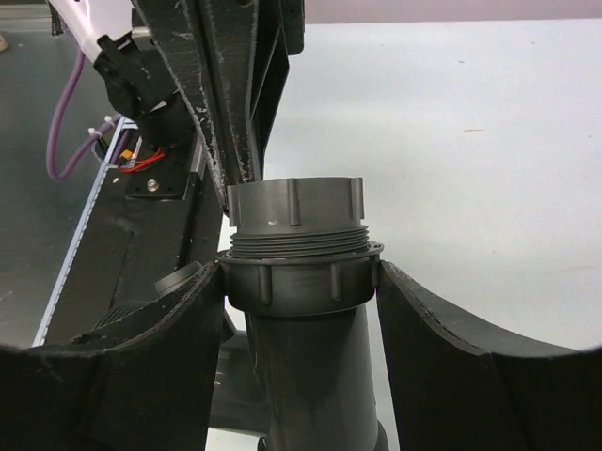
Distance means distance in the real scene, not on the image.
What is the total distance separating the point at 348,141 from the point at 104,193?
12.38 inches

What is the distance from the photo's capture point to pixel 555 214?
0.415 m

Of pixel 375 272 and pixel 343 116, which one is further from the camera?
pixel 343 116

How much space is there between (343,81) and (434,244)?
286 millimetres

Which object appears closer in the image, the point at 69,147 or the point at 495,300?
the point at 495,300

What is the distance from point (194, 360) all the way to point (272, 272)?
0.040m

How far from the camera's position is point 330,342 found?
0.131 m

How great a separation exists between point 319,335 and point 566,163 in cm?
46.7

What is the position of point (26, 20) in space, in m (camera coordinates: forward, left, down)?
(0.659, 0.503, -0.375)

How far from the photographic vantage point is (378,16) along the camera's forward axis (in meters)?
0.630

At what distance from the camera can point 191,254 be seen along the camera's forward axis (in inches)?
16.46

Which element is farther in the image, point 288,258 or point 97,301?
point 97,301

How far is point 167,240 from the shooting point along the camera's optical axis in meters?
0.416

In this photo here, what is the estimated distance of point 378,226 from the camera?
418mm

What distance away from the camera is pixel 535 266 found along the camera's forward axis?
386 millimetres

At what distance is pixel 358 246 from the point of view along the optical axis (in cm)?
13.7

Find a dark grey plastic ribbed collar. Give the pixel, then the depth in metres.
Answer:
(293, 202), 0.130 metres

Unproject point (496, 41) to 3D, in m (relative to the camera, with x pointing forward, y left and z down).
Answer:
(0.574, -0.301, -0.294)
